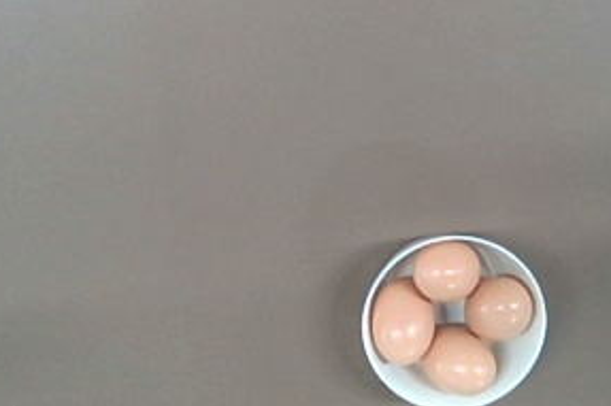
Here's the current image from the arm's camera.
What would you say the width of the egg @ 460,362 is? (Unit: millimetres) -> 46 millimetres
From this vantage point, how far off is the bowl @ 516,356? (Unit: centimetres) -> 53.5 centimetres
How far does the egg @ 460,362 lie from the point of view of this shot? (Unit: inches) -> 20.5 inches
